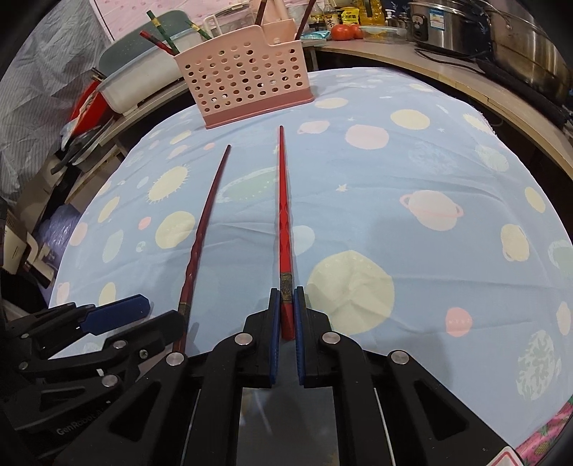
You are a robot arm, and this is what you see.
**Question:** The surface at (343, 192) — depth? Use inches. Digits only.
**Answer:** 6.6

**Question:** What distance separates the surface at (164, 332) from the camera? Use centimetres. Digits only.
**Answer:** 10.6

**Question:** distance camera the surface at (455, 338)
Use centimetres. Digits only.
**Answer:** 8.9

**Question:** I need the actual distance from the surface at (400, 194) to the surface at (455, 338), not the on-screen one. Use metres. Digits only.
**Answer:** 0.112

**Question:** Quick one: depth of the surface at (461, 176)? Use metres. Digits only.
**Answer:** 0.151

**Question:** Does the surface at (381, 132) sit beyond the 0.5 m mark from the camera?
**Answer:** no

